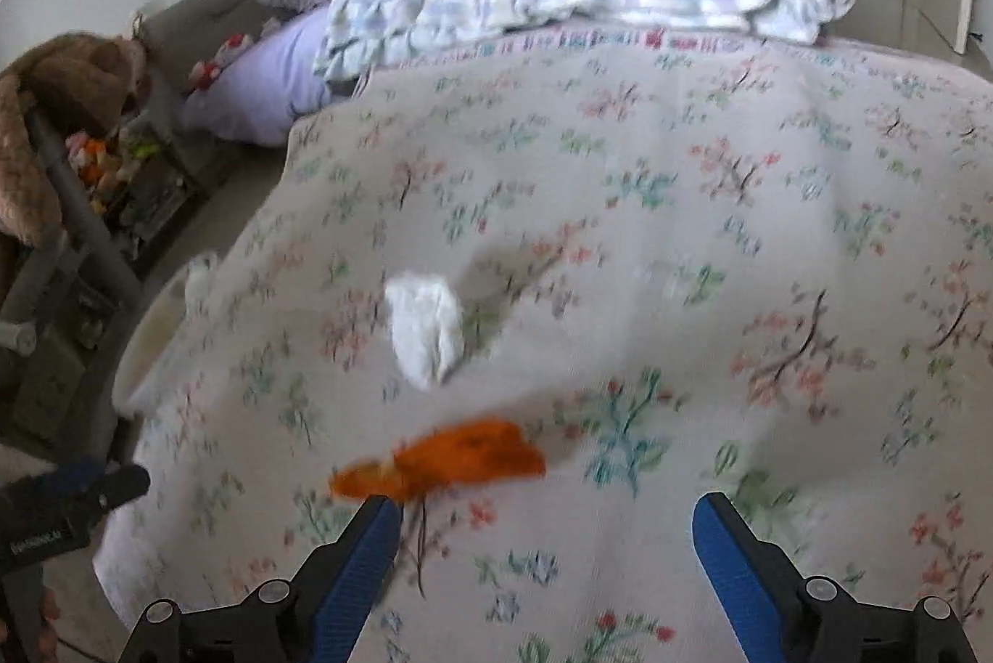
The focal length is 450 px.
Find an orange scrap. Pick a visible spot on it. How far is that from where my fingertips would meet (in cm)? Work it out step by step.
Where the fingertips would meet: at (551, 504), depth ~ 12.9 cm
Orange scrap: at (458, 452), depth ~ 14.7 cm
Forward = object depth - fingertip depth = 14.7 - 12.9 = 1.8 cm
Right of the fingertips ~ -3.1 cm
Down from the fingertips ~ -1.2 cm
Total distance = sqrt(forward**2 + right**2 + down**2) = sqrt(1.8**2 + (-3.1)**2 + (-1.2)**2) = 3.8 cm
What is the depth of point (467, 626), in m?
0.132
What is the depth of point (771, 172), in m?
0.192
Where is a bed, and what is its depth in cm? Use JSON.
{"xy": [799, 234], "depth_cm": 17.0}
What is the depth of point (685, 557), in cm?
12.7
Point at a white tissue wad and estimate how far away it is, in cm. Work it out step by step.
Position in the image: (423, 329)
Edges: (419, 273), (435, 386)
Span in the image = sqrt((435 - 419)**2 + (386 - 273)**2) = 114 px
Physical span ~ 4.8 cm
Distance from the camera = focal length * physical span / span in the image = 450 * 4.8 / 114 = 18.9 cm
